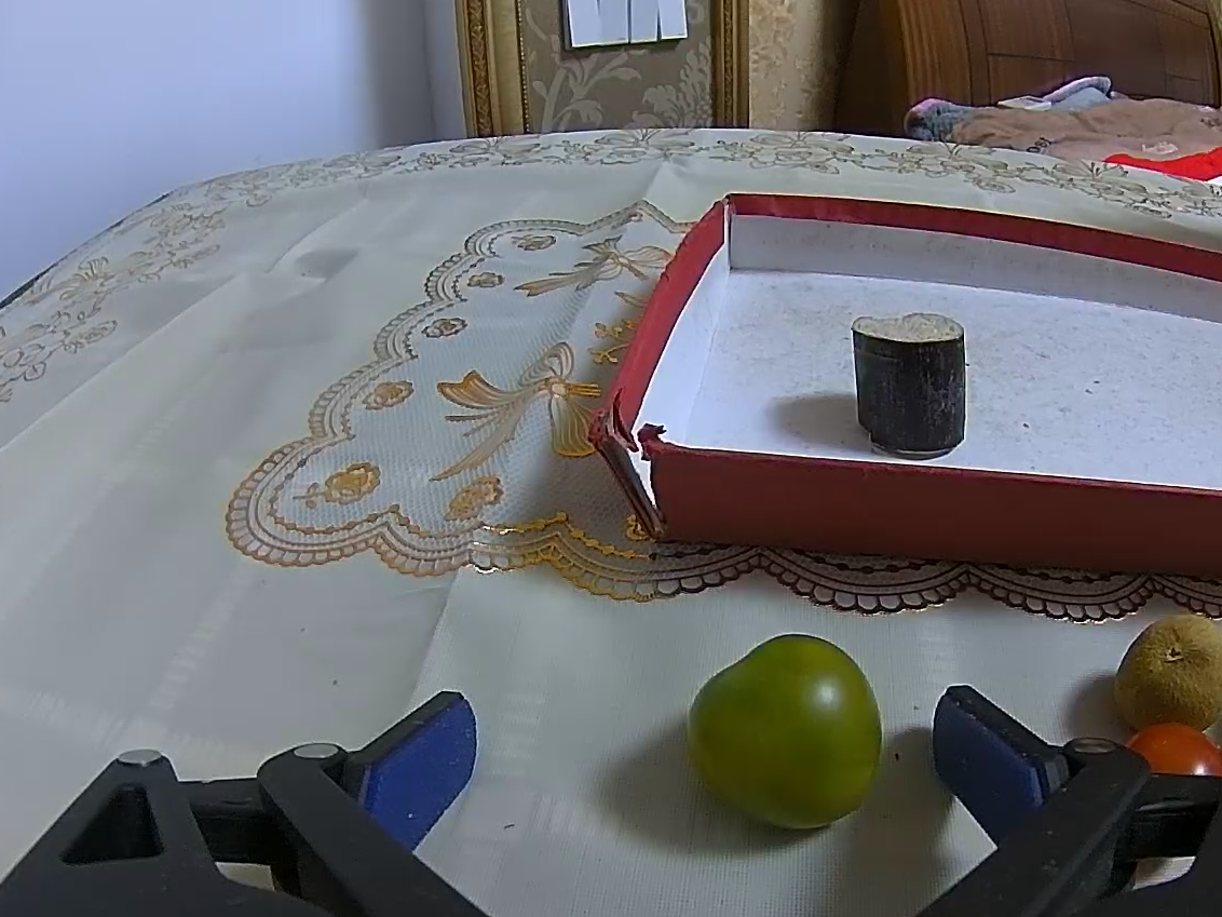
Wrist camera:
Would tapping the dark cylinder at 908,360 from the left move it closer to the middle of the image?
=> no
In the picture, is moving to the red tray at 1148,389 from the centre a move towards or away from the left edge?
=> away from
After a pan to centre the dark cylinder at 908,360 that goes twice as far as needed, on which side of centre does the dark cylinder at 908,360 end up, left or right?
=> left
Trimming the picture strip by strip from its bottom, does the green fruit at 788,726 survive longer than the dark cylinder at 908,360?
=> no
